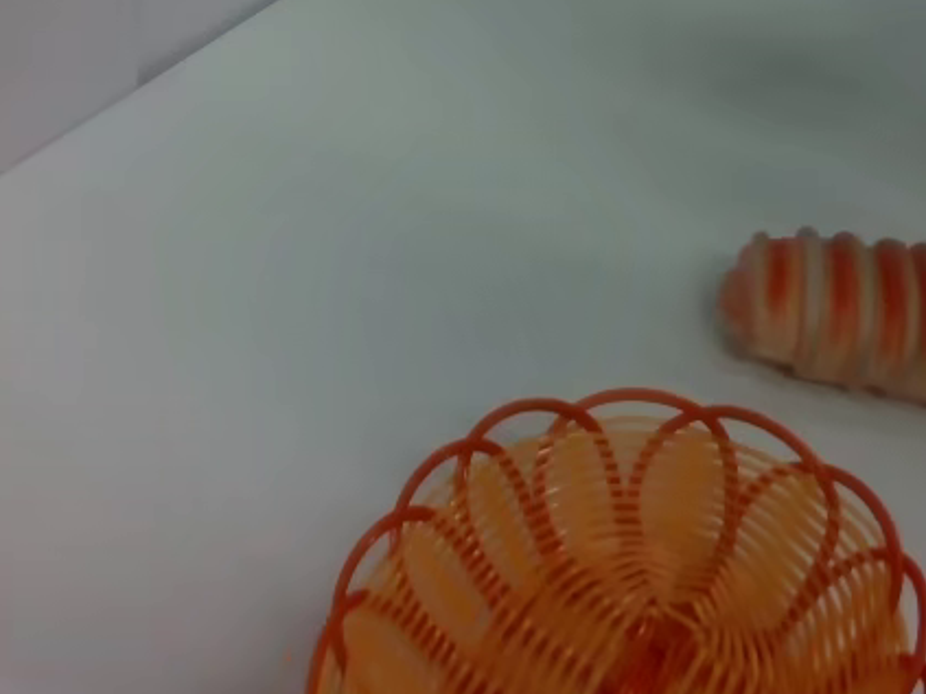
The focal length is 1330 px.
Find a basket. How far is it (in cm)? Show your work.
Position in the image: (629, 568)
Endpoints: (346, 560), (911, 560)
Apparent size = 911 - 346 = 565 px
Physical size ≈ 17.0 cm
Distance = focal length × physical size / apparent size = 1330 × 17.0 / 565 = 40.0 cm
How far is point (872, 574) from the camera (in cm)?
40.1
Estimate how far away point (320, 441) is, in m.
0.437
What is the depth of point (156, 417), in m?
0.438
